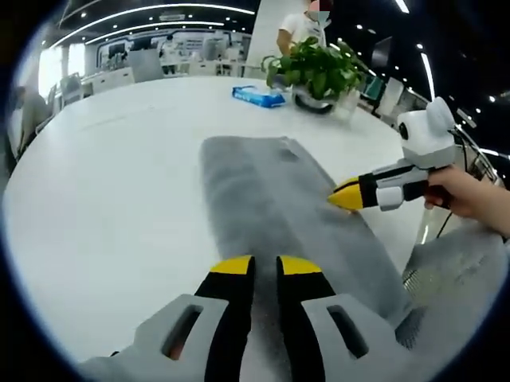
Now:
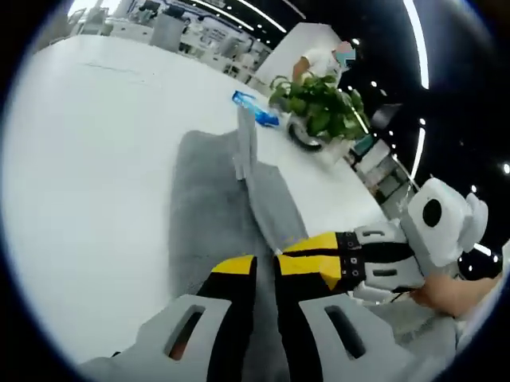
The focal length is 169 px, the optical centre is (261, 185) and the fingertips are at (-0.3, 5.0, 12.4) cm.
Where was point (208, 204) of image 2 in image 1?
[240, 190]
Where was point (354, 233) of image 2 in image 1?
[371, 173]
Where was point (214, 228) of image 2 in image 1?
[249, 209]
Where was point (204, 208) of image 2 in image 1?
[236, 194]
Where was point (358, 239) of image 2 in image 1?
[373, 173]
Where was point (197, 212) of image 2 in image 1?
[230, 200]
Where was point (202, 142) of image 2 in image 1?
[220, 143]
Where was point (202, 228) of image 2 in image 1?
[238, 211]
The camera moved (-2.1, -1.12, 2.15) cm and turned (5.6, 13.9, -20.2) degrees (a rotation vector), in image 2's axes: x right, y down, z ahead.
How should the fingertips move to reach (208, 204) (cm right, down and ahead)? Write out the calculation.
Match in image 1: (240, 190)
Lens distortion: too large to triangulate
Depth by eye: about 15.4 cm
Right of the camera: about -5.1 cm
Down from the camera: about 1.8 cm
Offset = (right, down, depth) - fingertips = (-5.1, 1.8, 15.4) - (-0.3, 5.0, 12.4) = (-4.8, -3.2, 3.0) cm
Would the fingertips close on that exact spot? no
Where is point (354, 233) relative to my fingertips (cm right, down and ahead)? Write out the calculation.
Match in image 1: (371, 173)
Lens distortion: too large to triangulate
Depth by eye: about 13.7 cm
Right of the camera: about 8.6 cm
Down from the camera: about 4.5 cm
Offset = (right, down, depth) - fingertips = (8.6, 4.5, 13.7) - (-0.3, 5.0, 12.4) = (8.9, -0.5, 1.3) cm
Would the fingertips close on that exact spot? no
